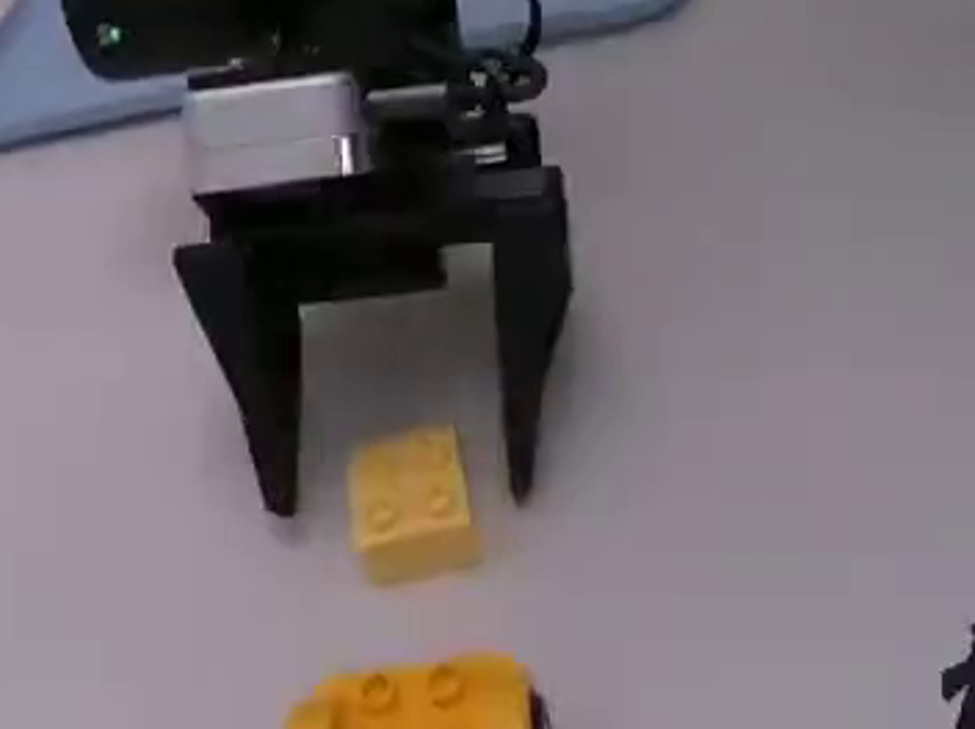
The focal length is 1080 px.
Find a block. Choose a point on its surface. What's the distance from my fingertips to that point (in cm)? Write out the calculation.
Where the fingertips would meet: at (438, 689), depth ~ 9.5 cm
Block: at (404, 481), depth ~ 29.7 cm
Ahead = object depth - fingertip depth = 29.7 - 9.5 = 20.2 cm
Right of the fingertips ~ -0.8 cm
Down from the fingertips ~ 1.6 cm
Straight-line distance = sqrt(ahead**2 + right**2 + down**2) = sqrt(20.2**2 + (-0.8)**2 + 1.6**2) = 20.3 cm
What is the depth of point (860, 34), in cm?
45.2
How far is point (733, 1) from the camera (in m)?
0.494
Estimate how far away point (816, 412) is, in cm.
31.1
